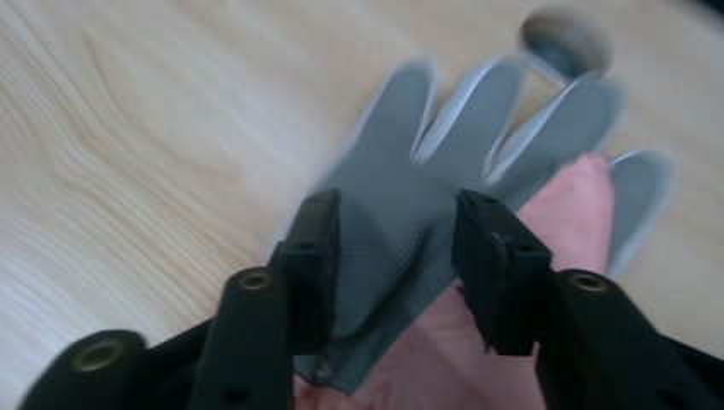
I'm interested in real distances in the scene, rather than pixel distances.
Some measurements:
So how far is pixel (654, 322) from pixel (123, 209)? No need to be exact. About 21 cm
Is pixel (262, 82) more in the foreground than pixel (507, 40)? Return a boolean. True
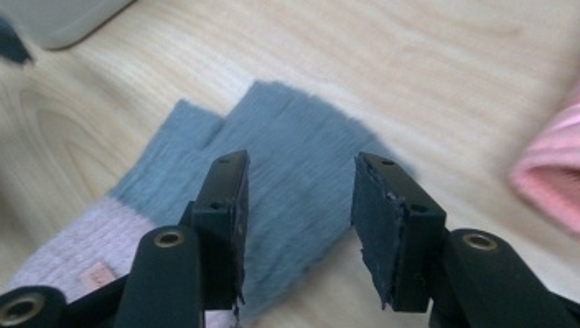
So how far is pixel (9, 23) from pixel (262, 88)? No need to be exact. About 12 cm
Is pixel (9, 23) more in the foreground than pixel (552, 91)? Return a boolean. True
